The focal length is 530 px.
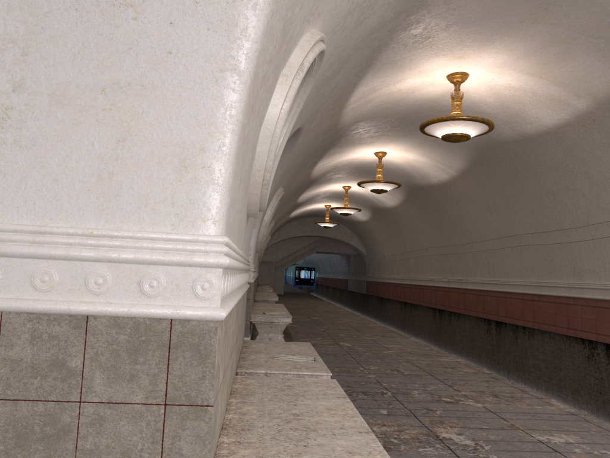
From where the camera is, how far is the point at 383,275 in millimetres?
23622

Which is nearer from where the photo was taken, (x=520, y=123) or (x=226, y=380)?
(x=226, y=380)

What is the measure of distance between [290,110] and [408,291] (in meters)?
16.5

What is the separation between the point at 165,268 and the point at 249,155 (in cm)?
91

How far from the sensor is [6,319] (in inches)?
62.2

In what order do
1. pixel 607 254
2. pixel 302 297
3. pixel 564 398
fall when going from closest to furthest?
pixel 607 254 → pixel 564 398 → pixel 302 297

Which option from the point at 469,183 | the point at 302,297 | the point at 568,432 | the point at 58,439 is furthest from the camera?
the point at 302,297

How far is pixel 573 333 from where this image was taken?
9160mm

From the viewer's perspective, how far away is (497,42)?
633cm

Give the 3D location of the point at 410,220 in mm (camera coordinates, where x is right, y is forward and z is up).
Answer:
(3456, 17265, 263)

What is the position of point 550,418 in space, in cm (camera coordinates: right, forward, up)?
(211, 455, -163)

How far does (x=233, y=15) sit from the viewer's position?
64.6 inches

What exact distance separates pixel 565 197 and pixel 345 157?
494cm

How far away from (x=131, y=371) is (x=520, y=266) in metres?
10.8

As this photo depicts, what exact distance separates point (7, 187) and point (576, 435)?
4.24 m

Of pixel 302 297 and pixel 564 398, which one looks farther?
pixel 302 297

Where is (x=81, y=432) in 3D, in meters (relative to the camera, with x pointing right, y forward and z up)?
(-0.66, 1.57, -0.60)

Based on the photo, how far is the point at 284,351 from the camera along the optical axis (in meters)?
4.22

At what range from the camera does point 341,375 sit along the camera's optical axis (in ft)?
19.8

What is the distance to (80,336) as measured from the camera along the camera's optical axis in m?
1.59

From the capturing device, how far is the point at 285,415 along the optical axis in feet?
7.58

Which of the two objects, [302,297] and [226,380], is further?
[302,297]

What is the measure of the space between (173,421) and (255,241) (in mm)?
6087
